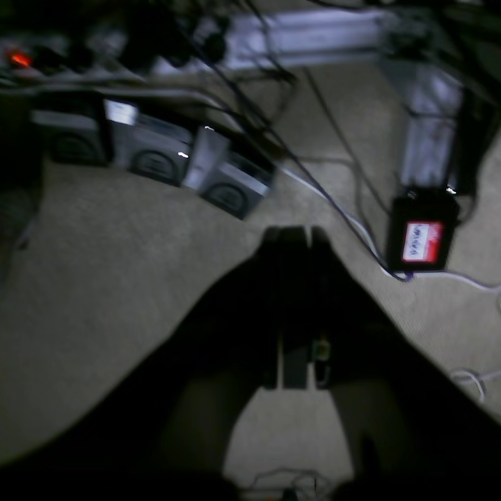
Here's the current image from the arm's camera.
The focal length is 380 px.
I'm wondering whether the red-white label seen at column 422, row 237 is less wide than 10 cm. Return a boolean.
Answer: true
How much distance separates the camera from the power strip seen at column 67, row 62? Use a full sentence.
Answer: The power strip seen at column 67, row 62 appears at a camera distance of 45.9 cm.
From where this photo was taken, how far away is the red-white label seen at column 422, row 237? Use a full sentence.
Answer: Measured from the camera, the red-white label seen at column 422, row 237 is 60.5 cm away.
